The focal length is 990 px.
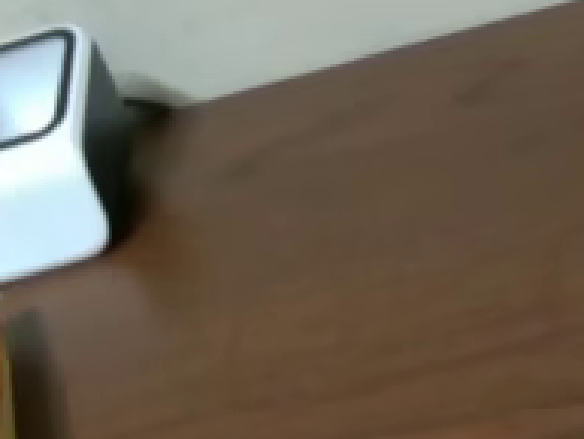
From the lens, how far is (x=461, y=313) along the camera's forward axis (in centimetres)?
37.7

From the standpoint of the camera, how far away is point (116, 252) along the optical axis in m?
0.514

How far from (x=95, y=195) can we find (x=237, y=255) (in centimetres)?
7.9

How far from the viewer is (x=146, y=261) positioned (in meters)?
0.494

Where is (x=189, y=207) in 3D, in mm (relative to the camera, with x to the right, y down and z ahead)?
(-51, -7, 527)

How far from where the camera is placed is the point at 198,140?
59.3 cm

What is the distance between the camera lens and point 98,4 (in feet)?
2.007

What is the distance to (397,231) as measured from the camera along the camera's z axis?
439 mm

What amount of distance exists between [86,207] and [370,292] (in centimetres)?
16.1

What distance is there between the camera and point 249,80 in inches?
24.81

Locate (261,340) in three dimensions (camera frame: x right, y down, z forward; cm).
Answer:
(-1.0, 4.9, 41.0)

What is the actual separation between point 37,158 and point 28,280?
6.7 centimetres

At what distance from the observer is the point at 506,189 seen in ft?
1.429

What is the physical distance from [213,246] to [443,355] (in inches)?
6.27

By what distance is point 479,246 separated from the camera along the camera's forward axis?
40.9 cm

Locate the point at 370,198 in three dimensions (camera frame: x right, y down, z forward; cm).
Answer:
(3.9, -1.0, 47.0)
